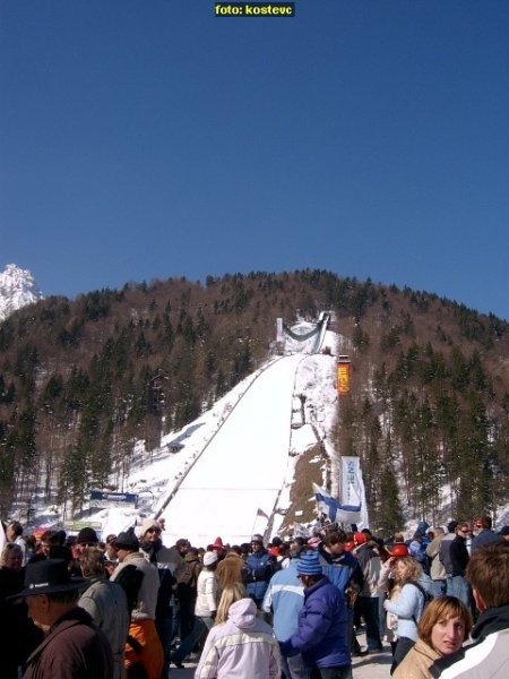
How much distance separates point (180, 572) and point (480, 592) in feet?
22.9

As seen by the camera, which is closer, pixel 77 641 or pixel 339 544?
pixel 77 641

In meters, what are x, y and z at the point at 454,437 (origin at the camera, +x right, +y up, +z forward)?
(15.82, -7.76, 51.00)

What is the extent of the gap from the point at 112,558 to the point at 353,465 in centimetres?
1491

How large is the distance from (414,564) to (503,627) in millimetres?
3705

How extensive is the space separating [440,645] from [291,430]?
5211cm

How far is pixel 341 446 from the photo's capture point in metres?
50.8

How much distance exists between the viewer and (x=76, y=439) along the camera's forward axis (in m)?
69.3

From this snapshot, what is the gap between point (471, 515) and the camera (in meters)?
41.6

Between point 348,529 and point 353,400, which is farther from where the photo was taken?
point 353,400

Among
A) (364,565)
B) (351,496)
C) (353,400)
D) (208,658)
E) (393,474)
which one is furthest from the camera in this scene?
(353,400)

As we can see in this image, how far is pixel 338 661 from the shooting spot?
473 centimetres

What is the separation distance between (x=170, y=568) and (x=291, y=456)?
3997 cm

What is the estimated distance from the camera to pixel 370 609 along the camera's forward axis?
9.64 meters

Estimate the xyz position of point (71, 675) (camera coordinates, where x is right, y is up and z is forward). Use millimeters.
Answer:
(-709, -1302, 2498)

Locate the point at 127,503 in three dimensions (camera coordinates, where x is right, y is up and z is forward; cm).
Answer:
(-805, -1034, 4069)

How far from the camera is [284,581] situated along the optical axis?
518 centimetres

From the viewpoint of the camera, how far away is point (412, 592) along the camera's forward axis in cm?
548

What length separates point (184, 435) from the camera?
73062 millimetres

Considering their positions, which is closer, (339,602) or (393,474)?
(339,602)

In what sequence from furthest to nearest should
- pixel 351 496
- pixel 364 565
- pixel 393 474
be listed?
pixel 393 474 → pixel 351 496 → pixel 364 565

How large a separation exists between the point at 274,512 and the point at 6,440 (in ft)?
125

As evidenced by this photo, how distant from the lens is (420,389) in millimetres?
68562
